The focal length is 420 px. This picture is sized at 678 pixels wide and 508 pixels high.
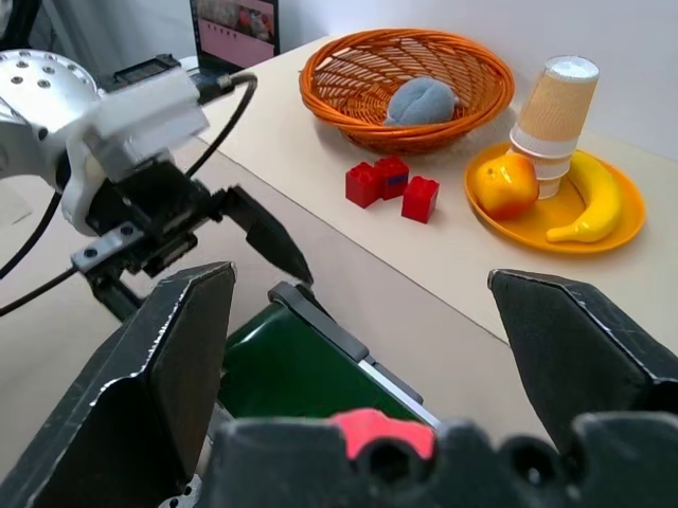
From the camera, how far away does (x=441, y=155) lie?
0.549 m

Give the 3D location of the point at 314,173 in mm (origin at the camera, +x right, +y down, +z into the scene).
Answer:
(-27, -97, 531)

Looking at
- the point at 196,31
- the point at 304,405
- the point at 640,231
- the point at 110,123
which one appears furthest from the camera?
the point at 196,31

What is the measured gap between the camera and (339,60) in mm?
640

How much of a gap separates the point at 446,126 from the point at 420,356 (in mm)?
268

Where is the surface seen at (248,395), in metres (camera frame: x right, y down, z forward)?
(-0.055, 0.093, 0.264)

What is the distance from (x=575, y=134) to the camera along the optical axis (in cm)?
42.3

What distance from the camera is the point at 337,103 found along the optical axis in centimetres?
61.9

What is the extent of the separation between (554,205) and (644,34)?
0.240m

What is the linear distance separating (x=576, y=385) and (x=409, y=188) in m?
0.391

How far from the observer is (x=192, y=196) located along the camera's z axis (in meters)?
0.236

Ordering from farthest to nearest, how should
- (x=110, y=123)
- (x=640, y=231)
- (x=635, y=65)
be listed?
(x=635, y=65), (x=640, y=231), (x=110, y=123)

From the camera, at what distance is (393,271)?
421 millimetres

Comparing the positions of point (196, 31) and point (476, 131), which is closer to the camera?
point (476, 131)

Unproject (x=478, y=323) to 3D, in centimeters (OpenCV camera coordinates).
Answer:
(12.8, 6.7, 37.6)

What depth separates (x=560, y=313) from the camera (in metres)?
0.075

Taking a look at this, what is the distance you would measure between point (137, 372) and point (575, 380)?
70 millimetres

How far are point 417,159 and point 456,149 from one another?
5.7 cm

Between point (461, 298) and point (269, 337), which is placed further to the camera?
point (461, 298)

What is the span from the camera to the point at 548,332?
0.260 feet

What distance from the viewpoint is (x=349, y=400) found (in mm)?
262

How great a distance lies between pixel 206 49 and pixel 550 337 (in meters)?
1.170

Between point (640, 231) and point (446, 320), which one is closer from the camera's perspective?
point (446, 320)
